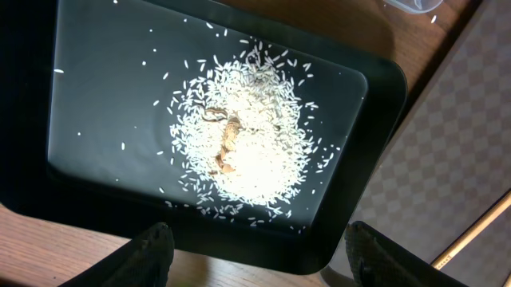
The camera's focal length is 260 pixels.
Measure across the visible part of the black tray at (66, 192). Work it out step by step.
Actual span ≈ 26.9 cm
Edge pixels: (28, 88), (374, 165)
Span in pixels = √((374 - 28)² + (165 - 88)²) = 354 px
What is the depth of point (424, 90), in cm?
21.8
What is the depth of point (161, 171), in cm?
23.1
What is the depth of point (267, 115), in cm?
21.5
